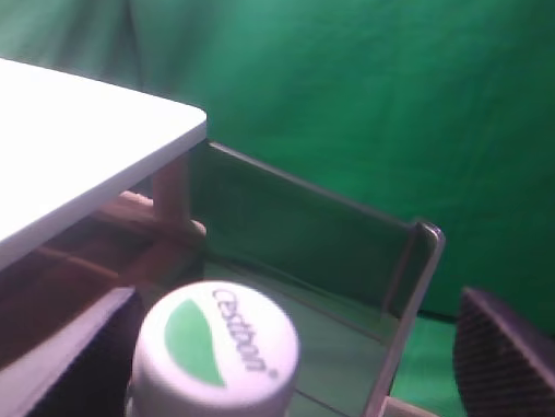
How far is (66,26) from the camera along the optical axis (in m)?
0.549

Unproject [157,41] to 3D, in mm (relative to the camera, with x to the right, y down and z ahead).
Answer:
(-131, -183, 589)

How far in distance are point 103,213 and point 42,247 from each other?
0.044 m

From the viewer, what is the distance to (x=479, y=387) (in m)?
0.104

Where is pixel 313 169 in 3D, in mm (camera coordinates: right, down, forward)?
(38, -42, 576)

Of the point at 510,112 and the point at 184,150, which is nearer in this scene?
the point at 184,150

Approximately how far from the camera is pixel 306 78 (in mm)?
532

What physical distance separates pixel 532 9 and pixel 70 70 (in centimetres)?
44.6

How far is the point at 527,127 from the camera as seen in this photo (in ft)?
1.537

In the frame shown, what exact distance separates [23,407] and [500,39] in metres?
0.463

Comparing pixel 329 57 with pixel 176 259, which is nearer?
pixel 176 259

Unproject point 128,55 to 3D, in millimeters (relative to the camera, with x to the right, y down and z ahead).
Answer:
(-169, -173, 610)

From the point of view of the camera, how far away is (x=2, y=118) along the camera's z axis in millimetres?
356

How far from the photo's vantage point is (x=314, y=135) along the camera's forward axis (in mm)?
557

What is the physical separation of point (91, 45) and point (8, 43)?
86 mm

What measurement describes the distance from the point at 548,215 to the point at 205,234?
0.324 metres

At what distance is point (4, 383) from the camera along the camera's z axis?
0.080 m

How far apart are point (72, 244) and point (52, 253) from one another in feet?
0.040

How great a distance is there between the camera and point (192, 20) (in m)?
0.558

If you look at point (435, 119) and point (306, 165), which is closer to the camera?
point (435, 119)

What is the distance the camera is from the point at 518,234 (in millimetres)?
521

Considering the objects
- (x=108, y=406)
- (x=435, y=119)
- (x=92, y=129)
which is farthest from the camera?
(x=435, y=119)

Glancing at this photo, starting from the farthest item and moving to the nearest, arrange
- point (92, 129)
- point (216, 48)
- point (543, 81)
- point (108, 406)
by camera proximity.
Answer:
point (216, 48)
point (543, 81)
point (92, 129)
point (108, 406)
